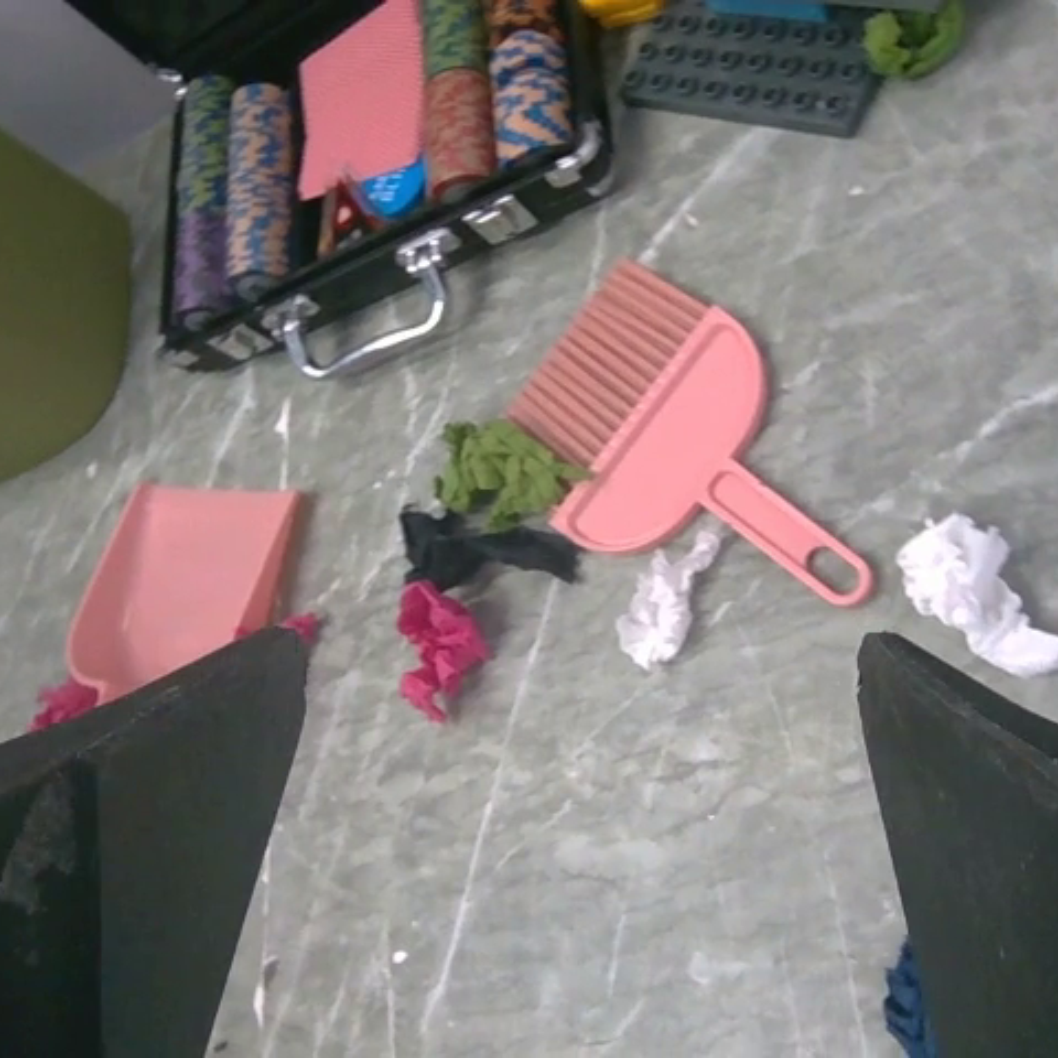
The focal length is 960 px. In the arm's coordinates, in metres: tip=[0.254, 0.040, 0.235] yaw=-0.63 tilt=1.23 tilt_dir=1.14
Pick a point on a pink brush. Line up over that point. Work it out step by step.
Pink brush: at (644, 395)
Spot straight below the gripper: (912, 746)
Gap right in the picture ≈ -0.099 m
Gap up in the picture ≈ 0.154 m
Picture right, in the arm's axes = (cos(yaw), sin(yaw)) = (cos(-0.63), sin(-0.63)) = (0.808, -0.589)
Picture up, in the arm's axes = (-sin(yaw), cos(yaw)) = (0.589, 0.808)
Move = gap right · picture right + gap up · picture up = -0.099 · (0.808, -0.589) + 0.154 · (0.589, 0.808) = (0.011, 0.183) m
Target = tip + move = (0.254, 0.040) + (0.011, 0.183) = (0.265, 0.223) m
Distance to move = √(0.011² + 0.183²) = 0.183 m
Already lined up (within 0.02 m)? 0.183 ≥ 0.02, so no
